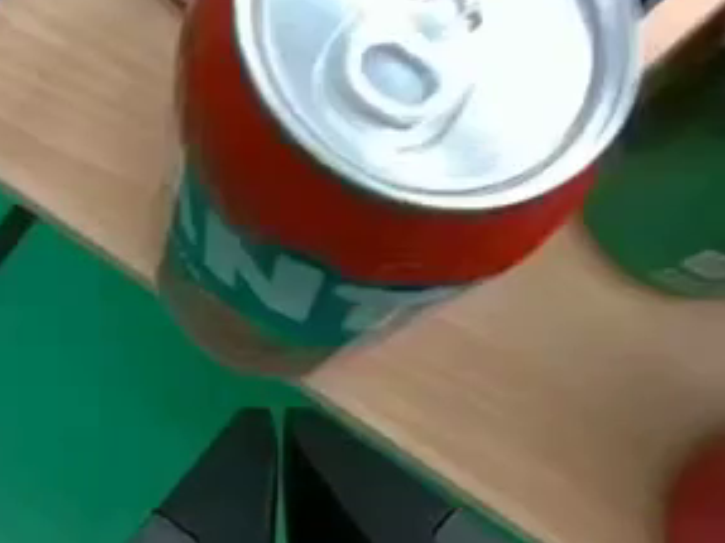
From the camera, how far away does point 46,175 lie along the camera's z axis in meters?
0.211

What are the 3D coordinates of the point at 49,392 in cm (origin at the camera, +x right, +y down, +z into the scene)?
(-13.4, 5.2, 33.3)

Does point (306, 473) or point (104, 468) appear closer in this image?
point (306, 473)

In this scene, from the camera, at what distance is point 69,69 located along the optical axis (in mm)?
220

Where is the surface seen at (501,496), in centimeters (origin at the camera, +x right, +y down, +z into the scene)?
(3.5, 5.9, 22.3)

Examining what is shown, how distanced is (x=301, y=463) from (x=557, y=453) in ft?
0.508

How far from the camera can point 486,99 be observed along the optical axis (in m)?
0.108

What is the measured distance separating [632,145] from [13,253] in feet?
0.827

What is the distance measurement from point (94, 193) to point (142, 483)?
166mm

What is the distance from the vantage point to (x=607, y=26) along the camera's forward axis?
0.115m

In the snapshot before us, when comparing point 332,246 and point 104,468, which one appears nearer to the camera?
point 332,246

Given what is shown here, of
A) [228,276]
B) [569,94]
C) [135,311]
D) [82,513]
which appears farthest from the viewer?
[135,311]

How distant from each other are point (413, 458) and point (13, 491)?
0.621 feet

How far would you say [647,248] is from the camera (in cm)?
22.7

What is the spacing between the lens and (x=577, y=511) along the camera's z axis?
0.228 meters

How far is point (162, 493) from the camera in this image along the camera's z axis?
13.27 inches

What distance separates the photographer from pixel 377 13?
0.107 m
